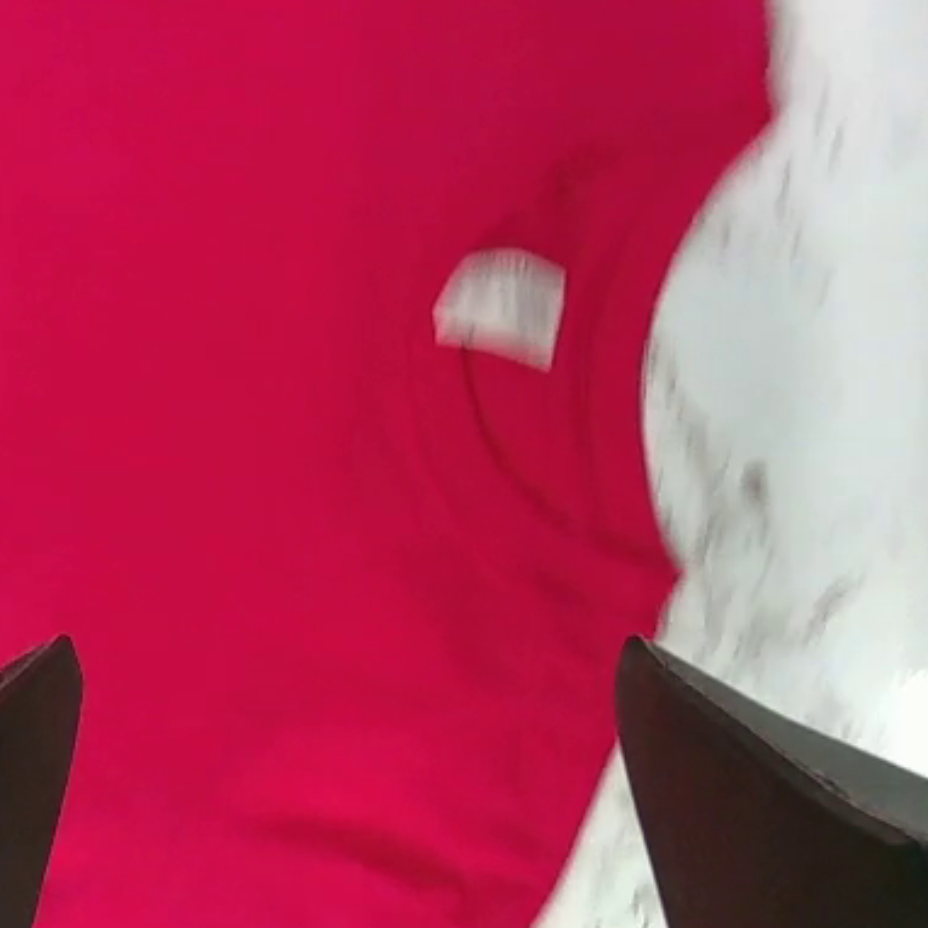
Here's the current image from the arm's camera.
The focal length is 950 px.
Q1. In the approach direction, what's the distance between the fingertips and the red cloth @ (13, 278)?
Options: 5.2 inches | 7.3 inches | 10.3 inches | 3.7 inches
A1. 10.3 inches

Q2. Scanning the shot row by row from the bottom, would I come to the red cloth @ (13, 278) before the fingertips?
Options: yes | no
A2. no

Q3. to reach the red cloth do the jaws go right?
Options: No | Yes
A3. No

